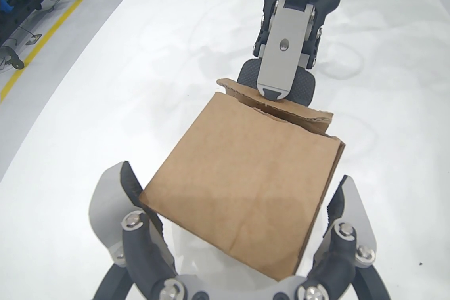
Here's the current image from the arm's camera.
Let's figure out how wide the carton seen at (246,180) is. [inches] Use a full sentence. The carton seen at (246,180) has a width of 3.3 in.
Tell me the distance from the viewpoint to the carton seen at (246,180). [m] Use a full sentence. In this image, the depth of the carton seen at (246,180) is roughly 0.097 m.
